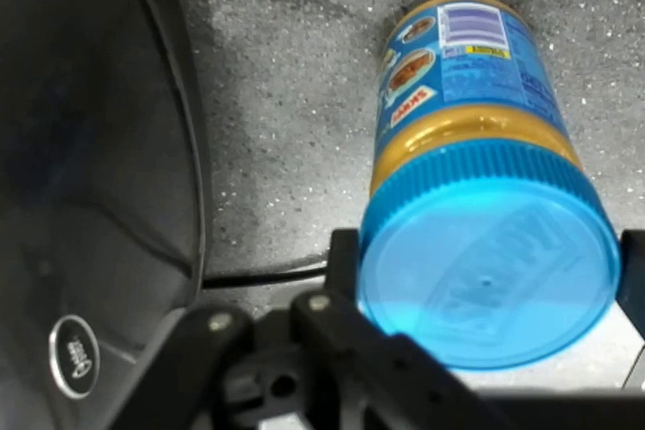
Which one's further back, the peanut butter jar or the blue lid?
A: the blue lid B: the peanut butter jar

B

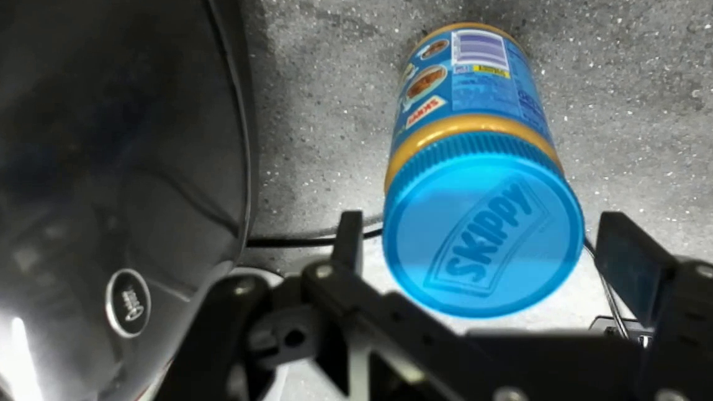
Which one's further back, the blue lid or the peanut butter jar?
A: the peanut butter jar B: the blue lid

A

